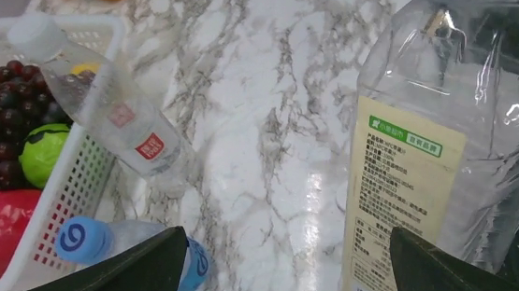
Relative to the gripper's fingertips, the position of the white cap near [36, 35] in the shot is higher.
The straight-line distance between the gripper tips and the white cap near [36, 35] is 24.1 cm.
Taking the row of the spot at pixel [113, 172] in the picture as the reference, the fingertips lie below it.
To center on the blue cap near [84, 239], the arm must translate left.
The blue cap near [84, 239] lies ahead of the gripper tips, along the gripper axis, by 5.0 cm.
